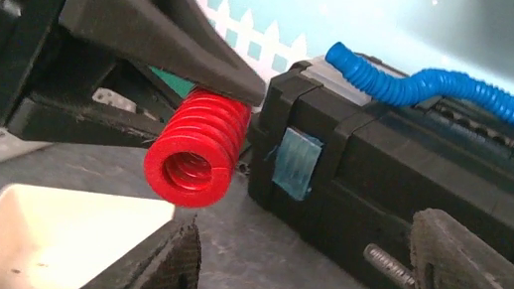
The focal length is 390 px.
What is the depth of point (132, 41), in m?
0.118
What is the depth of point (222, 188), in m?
0.123
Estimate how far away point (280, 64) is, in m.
0.665
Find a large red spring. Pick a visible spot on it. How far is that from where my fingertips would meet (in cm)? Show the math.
Where the fingertips would meet: pixel (295, 234), depth ≈ 9.6 cm
Large red spring: pixel (207, 157), depth ≈ 11.8 cm
Forward = object depth − fingertip depth = 11.8 − 9.6 = 2.2 cm
Right of the fingertips ≈ -2.7 cm
Down from the fingertips ≈ -1.6 cm
Total distance = √(forward² + right² + down²) = √(2.2² + (-2.7)² + (-1.6)²) = 3.8 cm
